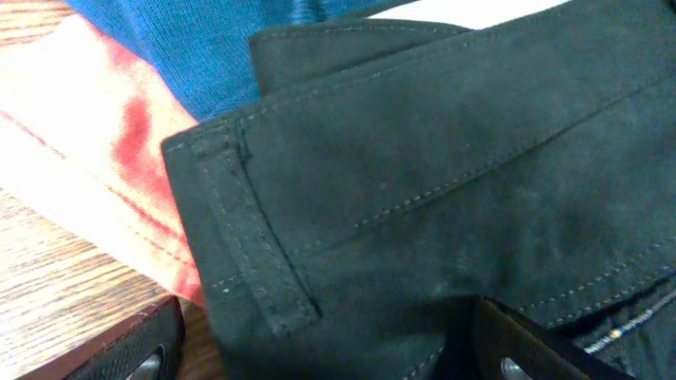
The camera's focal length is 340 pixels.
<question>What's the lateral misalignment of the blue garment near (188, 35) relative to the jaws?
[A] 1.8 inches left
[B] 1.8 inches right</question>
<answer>[A] 1.8 inches left</answer>
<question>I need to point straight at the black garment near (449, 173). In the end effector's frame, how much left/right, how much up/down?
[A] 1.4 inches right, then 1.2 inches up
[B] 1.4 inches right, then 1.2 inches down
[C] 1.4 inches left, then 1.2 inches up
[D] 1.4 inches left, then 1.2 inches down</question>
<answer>[A] 1.4 inches right, then 1.2 inches up</answer>
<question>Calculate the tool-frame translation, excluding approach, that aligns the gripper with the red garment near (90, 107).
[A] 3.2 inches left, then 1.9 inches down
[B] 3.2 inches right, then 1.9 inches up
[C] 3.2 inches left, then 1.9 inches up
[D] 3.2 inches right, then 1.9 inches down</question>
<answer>[C] 3.2 inches left, then 1.9 inches up</answer>
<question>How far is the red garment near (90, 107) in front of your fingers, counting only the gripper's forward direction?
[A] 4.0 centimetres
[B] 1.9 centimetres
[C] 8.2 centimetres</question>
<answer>[A] 4.0 centimetres</answer>
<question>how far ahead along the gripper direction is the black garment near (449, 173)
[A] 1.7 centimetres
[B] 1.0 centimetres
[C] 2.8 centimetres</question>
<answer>[C] 2.8 centimetres</answer>
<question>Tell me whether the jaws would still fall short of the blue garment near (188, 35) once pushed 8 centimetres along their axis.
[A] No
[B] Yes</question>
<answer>[A] No</answer>
